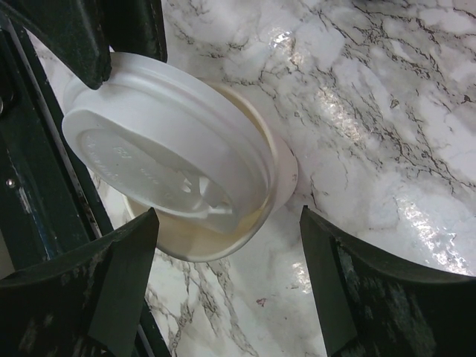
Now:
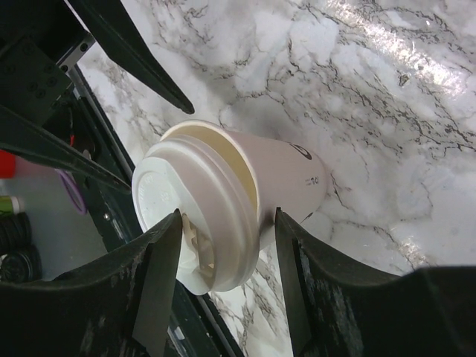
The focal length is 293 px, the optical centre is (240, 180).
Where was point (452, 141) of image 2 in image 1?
[425, 165]
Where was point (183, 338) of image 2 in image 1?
hidden
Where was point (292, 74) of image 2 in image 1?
[290, 72]
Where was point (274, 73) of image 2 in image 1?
[270, 66]
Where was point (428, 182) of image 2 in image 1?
[399, 198]
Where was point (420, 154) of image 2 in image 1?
[397, 171]
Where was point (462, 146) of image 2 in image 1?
[432, 170]
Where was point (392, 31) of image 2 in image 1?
[392, 58]
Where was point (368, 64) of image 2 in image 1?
[366, 81]
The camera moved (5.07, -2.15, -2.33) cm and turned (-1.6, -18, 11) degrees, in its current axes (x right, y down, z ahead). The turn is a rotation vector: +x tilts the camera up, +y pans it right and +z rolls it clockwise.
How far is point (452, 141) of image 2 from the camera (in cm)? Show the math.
In image 1: (425, 165)
Lens distortion: small
Corrected for the turn = (425, 165) rotated by (1.6, 18, -11) degrees = (583, 93)
Disparity in x = 583 - 452 = 131 px
Pixels from centre = 583 - 240 = 343 px
Depth = (focal length × move right - pixels from centre × move ahead) / disparity = (293 × 5.07 - 343 × (-2.33)) / 131 = (1485.51 - (-799.19)) / 131 = 2284.7 / 131 = 17.4 cm
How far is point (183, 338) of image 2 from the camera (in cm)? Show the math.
In image 1: hidden, so can't triangulate
Depth by eye ≈ 36.3 cm
